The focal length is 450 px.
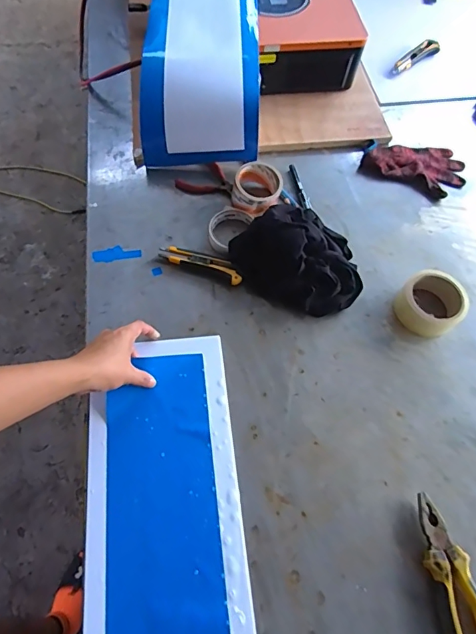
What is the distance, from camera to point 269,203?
77.8 centimetres

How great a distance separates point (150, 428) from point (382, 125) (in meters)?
0.759

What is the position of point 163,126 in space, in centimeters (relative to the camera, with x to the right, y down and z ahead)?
(-14.6, -37.2, 84.1)

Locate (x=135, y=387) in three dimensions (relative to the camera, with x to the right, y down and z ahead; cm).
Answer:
(-15.1, 10.3, 65.1)

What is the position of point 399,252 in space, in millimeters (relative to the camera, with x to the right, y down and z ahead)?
(282, -116, 798)

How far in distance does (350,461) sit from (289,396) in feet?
0.392

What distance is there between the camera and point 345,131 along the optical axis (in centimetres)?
91.2

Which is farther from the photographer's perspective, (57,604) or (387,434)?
(57,604)

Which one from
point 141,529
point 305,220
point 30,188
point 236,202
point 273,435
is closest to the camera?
point 141,529

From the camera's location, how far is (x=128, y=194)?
2.717 feet

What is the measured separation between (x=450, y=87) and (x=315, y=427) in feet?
2.752

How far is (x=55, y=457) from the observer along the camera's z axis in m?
1.317

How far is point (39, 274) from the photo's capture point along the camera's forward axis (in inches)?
61.82

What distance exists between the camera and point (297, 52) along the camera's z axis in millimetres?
862

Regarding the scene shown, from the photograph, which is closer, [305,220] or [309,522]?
[309,522]

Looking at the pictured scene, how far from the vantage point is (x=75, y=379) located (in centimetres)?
52.2

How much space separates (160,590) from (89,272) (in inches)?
19.07

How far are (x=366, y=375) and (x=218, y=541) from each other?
0.319 m

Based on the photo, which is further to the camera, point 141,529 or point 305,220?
point 305,220

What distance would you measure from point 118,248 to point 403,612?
65.4 centimetres

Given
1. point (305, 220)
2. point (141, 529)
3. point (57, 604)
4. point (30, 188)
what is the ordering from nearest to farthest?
1. point (141, 529)
2. point (305, 220)
3. point (57, 604)
4. point (30, 188)

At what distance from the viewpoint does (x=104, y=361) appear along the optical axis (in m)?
0.564

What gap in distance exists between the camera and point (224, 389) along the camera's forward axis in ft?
2.172
